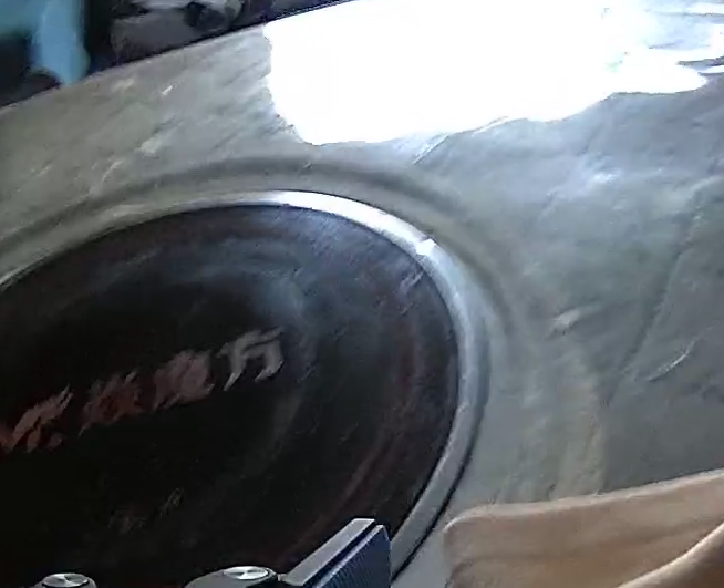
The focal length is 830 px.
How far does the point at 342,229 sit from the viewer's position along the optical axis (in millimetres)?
325

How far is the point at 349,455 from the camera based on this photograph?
0.232 meters

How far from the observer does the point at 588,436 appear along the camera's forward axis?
0.213 m

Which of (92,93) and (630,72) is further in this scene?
(92,93)

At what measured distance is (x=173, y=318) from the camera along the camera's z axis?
0.304 metres

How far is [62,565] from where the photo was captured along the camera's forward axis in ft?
0.732

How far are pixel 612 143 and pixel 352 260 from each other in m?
0.125

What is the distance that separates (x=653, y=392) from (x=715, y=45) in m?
0.279

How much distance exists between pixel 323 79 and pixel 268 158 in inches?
3.51

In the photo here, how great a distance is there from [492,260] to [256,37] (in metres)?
0.330

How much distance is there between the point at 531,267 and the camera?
277 mm

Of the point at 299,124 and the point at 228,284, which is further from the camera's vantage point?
the point at 299,124

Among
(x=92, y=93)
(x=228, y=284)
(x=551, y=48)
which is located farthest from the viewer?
(x=92, y=93)

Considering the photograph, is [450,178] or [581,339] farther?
[450,178]

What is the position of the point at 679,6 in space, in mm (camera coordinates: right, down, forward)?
(192, -186, 472)

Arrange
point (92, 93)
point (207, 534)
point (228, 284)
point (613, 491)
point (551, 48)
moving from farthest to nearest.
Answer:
point (92, 93) → point (551, 48) → point (228, 284) → point (207, 534) → point (613, 491)

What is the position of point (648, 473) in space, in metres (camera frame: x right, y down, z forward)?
(0.072, 0.046, 0.197)

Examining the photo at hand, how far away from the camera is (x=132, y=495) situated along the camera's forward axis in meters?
0.239

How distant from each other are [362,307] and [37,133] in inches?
12.32

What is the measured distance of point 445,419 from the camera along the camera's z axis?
9.17 inches

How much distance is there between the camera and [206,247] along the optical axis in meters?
0.338

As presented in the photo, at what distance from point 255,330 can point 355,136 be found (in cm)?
13.7

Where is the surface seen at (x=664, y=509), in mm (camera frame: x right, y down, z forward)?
(67, 49, 172)
